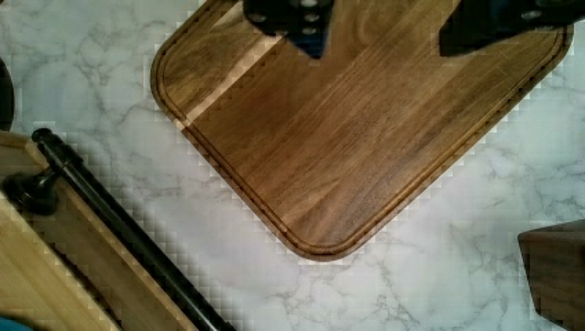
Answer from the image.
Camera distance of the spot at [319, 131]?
approximately 45.6 cm
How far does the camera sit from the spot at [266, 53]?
approximately 46.8 cm
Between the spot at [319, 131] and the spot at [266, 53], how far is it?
approximately 10.5 cm
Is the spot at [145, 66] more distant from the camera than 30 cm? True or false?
true
